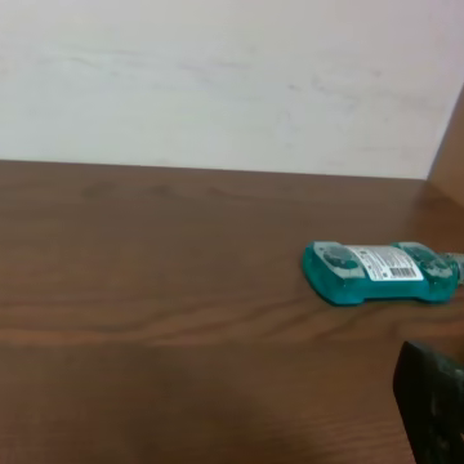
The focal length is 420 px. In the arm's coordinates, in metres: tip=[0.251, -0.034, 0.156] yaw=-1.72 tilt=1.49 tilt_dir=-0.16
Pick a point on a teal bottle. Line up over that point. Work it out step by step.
Teal bottle: at (386, 272)
Where the gripper would land: below the picture
Error right in the picture ≈ 0.207 m
Error up in the picture ≈ 0.262 m
Picture right, in the arm's axes = (cos(yaw), sin(yaw)) = (cos(-1.72), sin(-1.72)) = (-0.149, -0.989)
Picture up, in the arm's axes = (-sin(yaw), cos(yaw)) = (0.989, -0.149)
Move = error right × picture right + error up × picture up = 0.207 × (-0.149, -0.989) + 0.262 × (0.989, -0.149) = (0.228, -0.244) m
Target = tip + move = (0.251, -0.034) + (0.228, -0.244) = (0.479, -0.278) m
Length of the move = √(0.228² + (-0.244)²) = 0.334 m
Already lined up (within 0.02 m)? 0.334 ≥ 0.02, so no
